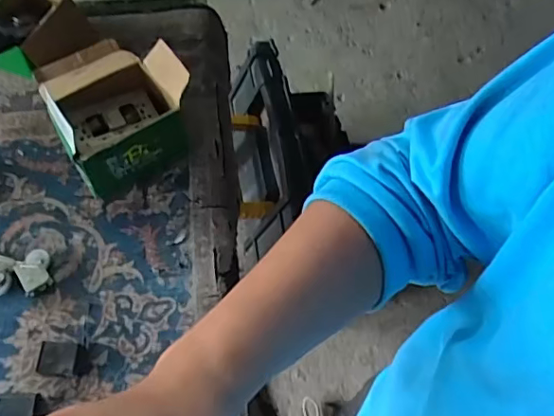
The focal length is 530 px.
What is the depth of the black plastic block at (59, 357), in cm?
57.4
